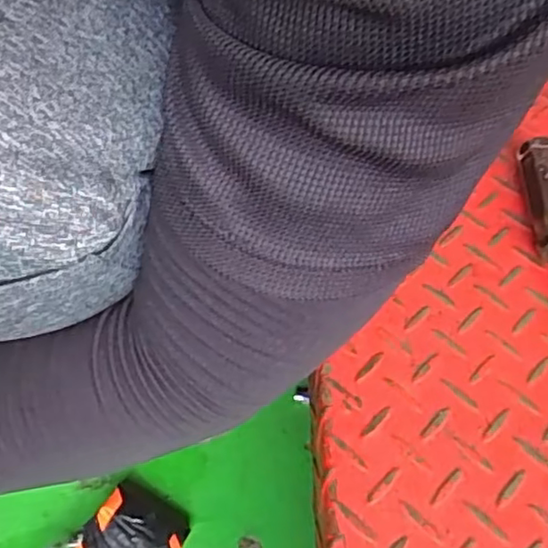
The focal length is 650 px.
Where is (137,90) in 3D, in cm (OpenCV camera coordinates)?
(-4.4, -5.9, 20.9)

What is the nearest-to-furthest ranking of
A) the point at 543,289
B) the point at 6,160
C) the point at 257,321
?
the point at 6,160 → the point at 257,321 → the point at 543,289

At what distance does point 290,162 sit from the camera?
19.6 cm

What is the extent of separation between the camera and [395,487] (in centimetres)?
33.2

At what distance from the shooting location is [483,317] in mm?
406

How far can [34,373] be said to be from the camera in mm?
272

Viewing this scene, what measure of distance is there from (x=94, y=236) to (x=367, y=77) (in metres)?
0.105

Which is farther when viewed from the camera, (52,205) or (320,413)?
(320,413)

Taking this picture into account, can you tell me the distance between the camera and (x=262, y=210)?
0.206 m

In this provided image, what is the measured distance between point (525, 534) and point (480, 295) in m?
0.147

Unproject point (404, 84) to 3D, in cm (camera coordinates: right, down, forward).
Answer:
(3.2, -4.7, 16.0)

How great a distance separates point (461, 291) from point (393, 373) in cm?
8.2

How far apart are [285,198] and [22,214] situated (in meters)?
0.079

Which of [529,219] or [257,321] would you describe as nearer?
[257,321]

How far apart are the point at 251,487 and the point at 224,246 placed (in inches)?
12.17

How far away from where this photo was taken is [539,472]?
1.129ft

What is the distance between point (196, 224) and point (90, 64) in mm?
60

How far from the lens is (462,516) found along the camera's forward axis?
0.323 meters

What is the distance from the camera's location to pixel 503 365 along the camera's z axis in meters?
0.383

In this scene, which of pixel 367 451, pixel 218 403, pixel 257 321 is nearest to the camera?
pixel 257 321

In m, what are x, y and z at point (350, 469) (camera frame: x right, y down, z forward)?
(0.039, 0.100, 0.335)

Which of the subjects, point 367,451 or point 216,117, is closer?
point 216,117

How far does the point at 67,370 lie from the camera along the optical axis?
0.874 feet
